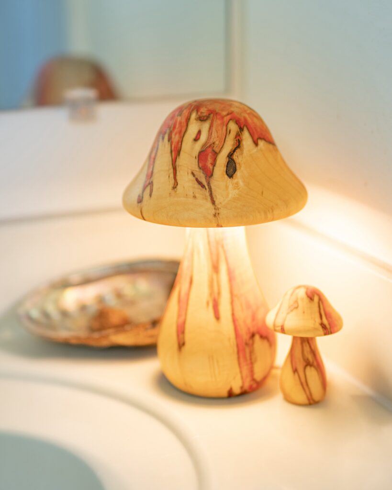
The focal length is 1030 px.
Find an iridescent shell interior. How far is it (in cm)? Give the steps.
Pixel: (102, 304)
Edge pixels: (21, 320), (170, 291)
Span in pixels = sqrt((170 - 21)**2 + (320 - 291)**2) = 152 px
Physical span ~ 13.1 cm
Depth = focal length * physical span / span in pixels = 1030 * 13.1 / 152 = 88.8 cm
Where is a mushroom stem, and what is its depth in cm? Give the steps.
Pixel: (216, 318)
Edge pixels: (214, 228), (216, 395)
Span in pixels = sqrt((216 - 214)**2 + (395 - 228)**2) = 167 px
Physical span ~ 12.3 cm
Depth = focal length * physical span / span in pixels = 1030 * 12.3 / 167 = 75.9 cm
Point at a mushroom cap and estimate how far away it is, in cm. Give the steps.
Pixel: (214, 171)
Edge pixels: (138, 174), (289, 169)
Span in pixels = sqrt((289 - 138)**2 + (174 - 169)**2) = 151 px
Physical span ~ 10.4 cm
Depth = focal length * physical span / span in pixels = 1030 * 10.4 / 151 = 70.9 cm
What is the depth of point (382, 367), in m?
0.754
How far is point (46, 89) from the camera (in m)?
0.889
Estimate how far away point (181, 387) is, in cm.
76.7
